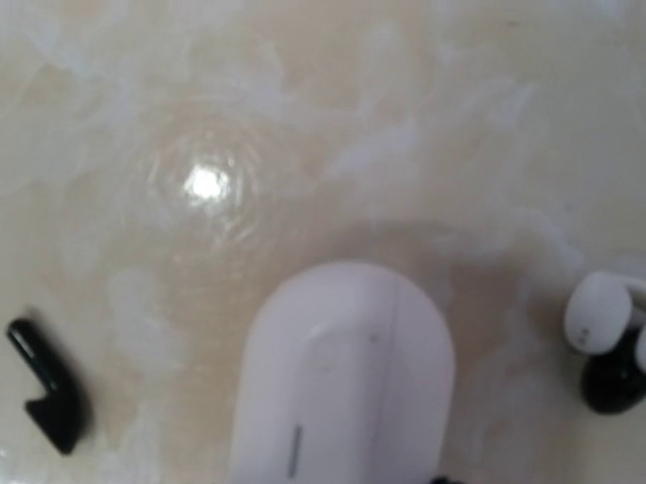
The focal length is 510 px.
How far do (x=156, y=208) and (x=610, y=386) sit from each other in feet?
0.345

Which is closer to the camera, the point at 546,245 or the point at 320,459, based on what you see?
the point at 320,459

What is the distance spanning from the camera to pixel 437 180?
109 millimetres

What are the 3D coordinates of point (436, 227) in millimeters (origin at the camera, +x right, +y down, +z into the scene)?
(25, -3, 108)

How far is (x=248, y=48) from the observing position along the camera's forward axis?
0.111 meters

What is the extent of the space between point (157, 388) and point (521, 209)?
8.8 centimetres

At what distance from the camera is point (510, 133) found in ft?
0.357

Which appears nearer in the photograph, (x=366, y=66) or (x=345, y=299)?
(x=345, y=299)

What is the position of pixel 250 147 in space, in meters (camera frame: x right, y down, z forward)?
(-0.014, -0.020, 0.110)

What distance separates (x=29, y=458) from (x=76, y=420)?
0.019m

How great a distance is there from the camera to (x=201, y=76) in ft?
0.364

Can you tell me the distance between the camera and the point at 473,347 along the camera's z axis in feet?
0.350

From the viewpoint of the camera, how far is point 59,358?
10.8 centimetres

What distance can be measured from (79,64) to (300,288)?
0.254ft

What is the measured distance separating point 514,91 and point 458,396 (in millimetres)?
69

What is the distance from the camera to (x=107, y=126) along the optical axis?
0.111m

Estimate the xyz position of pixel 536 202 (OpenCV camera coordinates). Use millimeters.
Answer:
(48, -9, 108)

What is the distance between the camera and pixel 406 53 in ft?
0.362

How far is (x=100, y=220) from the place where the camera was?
11.0cm

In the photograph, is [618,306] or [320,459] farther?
[618,306]

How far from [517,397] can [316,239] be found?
5.6cm
